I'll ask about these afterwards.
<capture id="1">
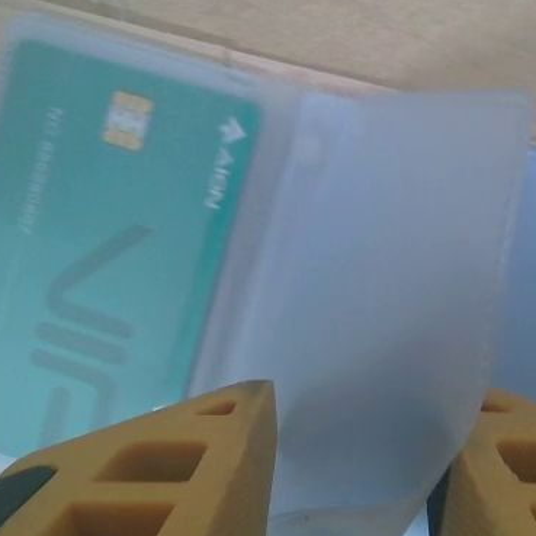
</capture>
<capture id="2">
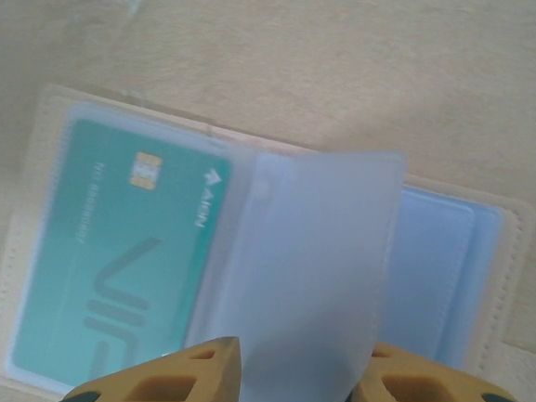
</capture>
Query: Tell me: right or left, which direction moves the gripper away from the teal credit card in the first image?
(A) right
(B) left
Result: A
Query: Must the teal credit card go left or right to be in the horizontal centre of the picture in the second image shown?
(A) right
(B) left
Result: A
